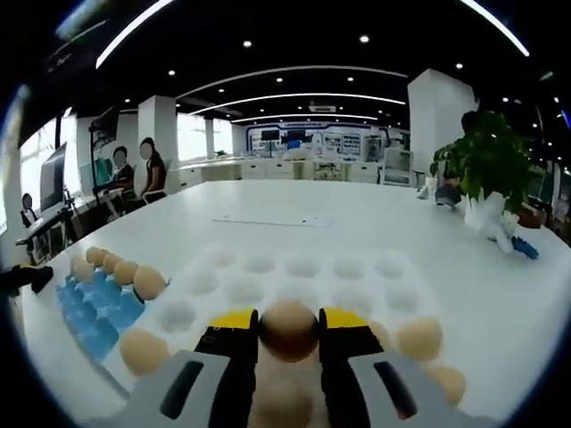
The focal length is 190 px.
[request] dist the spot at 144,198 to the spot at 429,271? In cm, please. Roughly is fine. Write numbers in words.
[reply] two hundred thirty-four centimetres
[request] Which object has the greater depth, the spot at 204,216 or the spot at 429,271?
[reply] the spot at 204,216
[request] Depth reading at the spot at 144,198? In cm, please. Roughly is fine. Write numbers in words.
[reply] one hundred sixty-four centimetres
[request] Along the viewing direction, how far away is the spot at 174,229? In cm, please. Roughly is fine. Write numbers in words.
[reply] forty-one centimetres
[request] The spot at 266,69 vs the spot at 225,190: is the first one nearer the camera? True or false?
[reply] false
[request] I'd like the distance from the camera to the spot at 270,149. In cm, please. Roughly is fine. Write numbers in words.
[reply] five hundred fifty-six centimetres
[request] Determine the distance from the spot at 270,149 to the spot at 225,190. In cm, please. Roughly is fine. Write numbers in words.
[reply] five hundred twenty-two centimetres
